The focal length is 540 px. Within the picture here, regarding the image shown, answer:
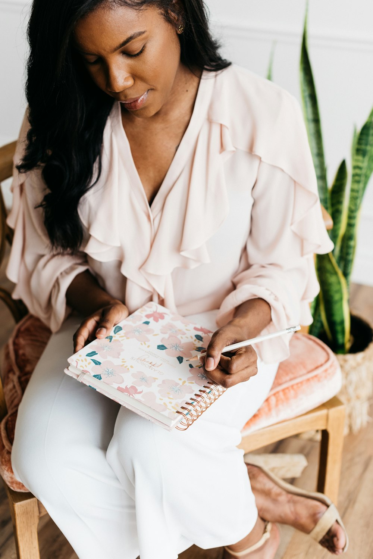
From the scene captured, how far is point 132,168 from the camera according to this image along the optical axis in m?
1.21

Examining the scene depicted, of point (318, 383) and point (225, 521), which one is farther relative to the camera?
point (318, 383)

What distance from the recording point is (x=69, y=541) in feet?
3.55

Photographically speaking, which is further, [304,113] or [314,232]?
[304,113]

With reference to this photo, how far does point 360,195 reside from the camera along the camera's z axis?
1.59 metres

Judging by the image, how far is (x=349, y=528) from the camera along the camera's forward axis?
1452 millimetres

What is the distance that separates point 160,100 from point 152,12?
7.3 inches

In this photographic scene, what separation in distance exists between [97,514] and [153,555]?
0.14 meters

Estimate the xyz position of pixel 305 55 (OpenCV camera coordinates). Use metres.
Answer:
(0.32, -0.61, 1.46)

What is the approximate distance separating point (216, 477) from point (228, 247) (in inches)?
20.1

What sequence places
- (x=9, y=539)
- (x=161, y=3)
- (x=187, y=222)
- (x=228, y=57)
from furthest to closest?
(x=228, y=57), (x=9, y=539), (x=187, y=222), (x=161, y=3)

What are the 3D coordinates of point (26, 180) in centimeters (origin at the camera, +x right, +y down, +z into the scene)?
(-39, -24, 130)

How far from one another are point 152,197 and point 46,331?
1.67ft

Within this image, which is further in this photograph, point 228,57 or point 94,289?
point 228,57

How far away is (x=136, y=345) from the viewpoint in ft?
3.47

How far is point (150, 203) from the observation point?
1238mm

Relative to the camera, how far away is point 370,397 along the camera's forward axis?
6.36 ft

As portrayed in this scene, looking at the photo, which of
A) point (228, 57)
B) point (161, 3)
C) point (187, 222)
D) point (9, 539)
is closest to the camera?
point (161, 3)

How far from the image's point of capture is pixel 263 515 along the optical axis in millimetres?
1303

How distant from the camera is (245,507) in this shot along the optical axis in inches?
42.8

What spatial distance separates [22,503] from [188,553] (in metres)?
0.52

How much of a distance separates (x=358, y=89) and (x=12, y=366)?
1681mm

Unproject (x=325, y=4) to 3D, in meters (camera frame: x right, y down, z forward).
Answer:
(0.52, -1.03, 2.01)
